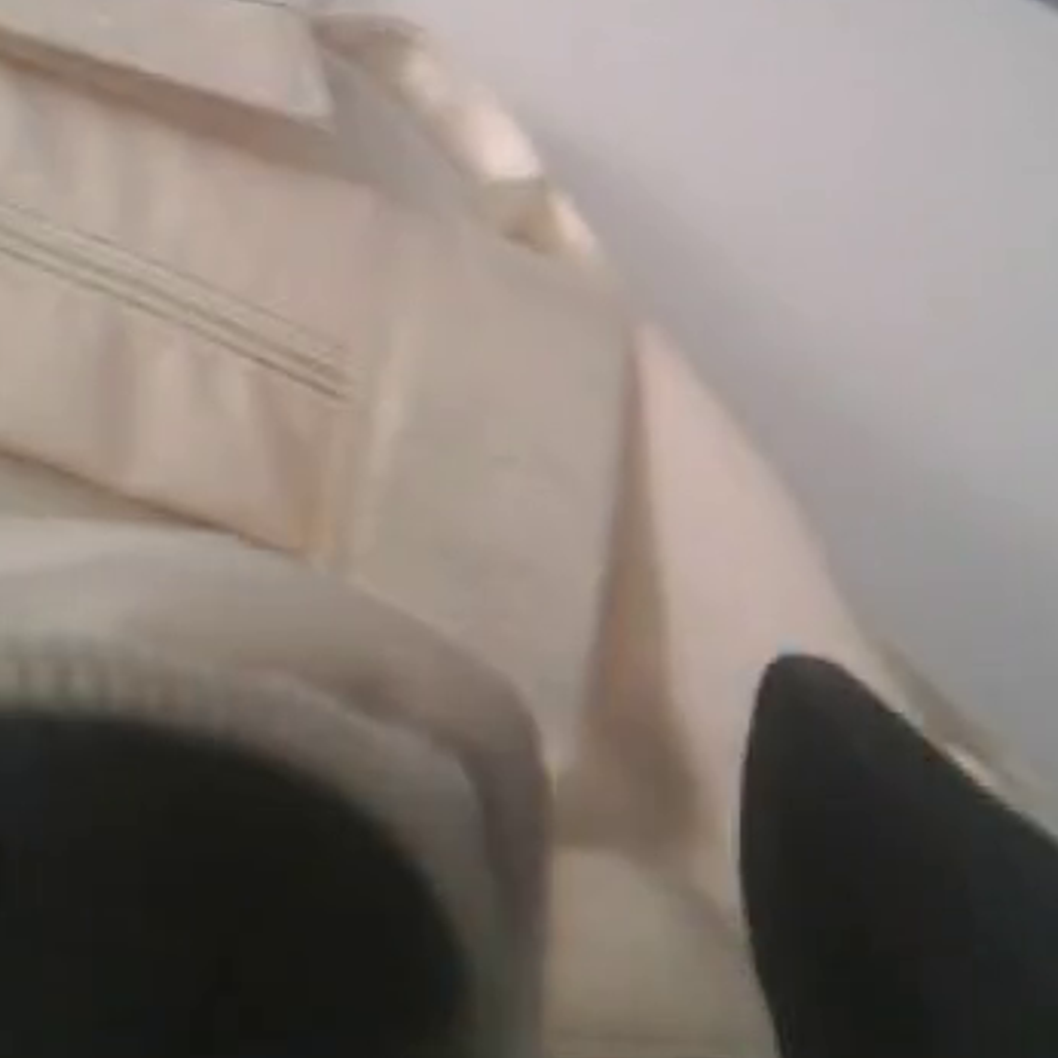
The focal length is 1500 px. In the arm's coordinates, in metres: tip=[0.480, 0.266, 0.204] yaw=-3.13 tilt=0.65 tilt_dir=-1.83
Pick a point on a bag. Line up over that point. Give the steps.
Bag: at (206, 487)
Spot straight below the gripper: (160, 758)
Gap right in the image: about -0.002 m
Gap up in the image: about 0.042 m
Image right, in the arm's axes = (cos(yaw), sin(yaw)) = (cos(-3.13), sin(-3.13)) = (-1.000, -0.012)
Image up, in the arm's axes = (-sin(yaw), cos(yaw)) = (0.012, -1.000)
Move = gap right * image right + gap up * image up = -0.002 * (-1.000, -0.012) + 0.042 * (0.012, -1.000) = (0.003, -0.042) m
New position = tip + move = (0.480, 0.266) + (0.003, -0.042) = (0.483, 0.224) m
Length of the move = sqrt(0.003^2 + (-0.042)^2) = 0.042 m
Lined up already (within 0.02 m)? 0.042 >= 0.02, so no
